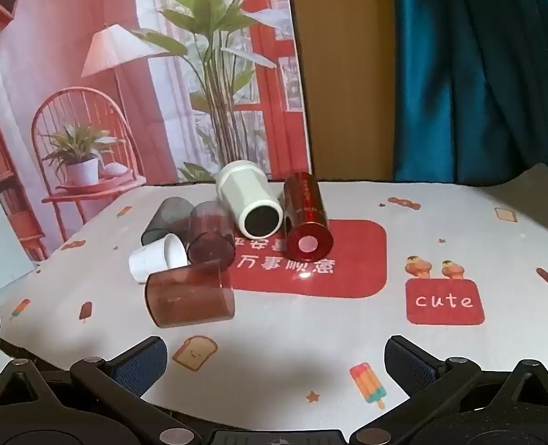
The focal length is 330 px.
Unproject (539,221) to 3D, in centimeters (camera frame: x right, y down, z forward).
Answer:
(44.3, -1.7, 43.1)

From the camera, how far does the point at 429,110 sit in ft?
1.67

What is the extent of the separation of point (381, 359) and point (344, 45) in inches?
23.02

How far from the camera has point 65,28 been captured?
0.69m

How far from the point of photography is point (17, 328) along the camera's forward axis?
38.7 centimetres

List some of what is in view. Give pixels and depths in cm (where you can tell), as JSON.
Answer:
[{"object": "shiny red cup", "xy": [306, 220], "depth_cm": 41.9}, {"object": "table", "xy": [494, 238], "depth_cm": 41.6}, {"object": "dark brown see-through cup", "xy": [211, 236]}, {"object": "blue curtain", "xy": [494, 59], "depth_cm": 37.3}, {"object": "grey see-through cup", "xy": [166, 218]}, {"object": "small white cup", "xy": [156, 257], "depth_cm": 40.6}]

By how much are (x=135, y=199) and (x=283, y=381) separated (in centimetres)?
58.0

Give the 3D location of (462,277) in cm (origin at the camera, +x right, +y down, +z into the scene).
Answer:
(23.2, 6.2, 36.2)

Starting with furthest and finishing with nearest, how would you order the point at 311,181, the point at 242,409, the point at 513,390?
the point at 311,181, the point at 242,409, the point at 513,390

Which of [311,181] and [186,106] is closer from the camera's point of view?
[311,181]

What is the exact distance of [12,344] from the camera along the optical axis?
35.8 cm

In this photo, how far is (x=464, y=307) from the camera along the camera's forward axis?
31.9 cm

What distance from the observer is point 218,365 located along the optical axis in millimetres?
311

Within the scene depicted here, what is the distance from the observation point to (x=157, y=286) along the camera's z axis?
13.33 inches

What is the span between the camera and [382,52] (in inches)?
21.29

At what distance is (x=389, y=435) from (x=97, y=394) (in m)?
0.07

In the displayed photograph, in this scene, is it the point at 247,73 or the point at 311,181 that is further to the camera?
the point at 247,73

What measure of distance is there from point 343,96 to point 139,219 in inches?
19.25
